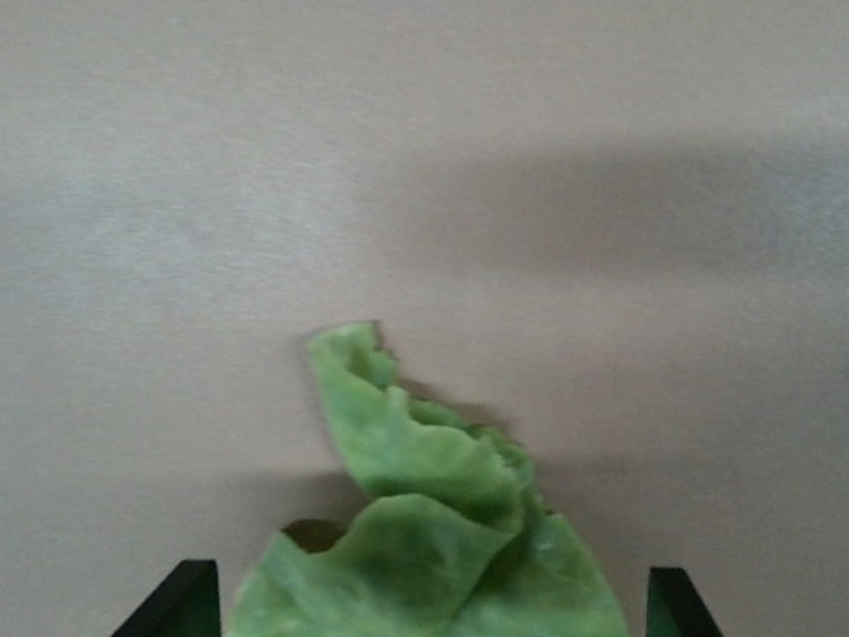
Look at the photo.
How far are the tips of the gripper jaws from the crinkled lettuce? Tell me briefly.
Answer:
37mm in a straight line.
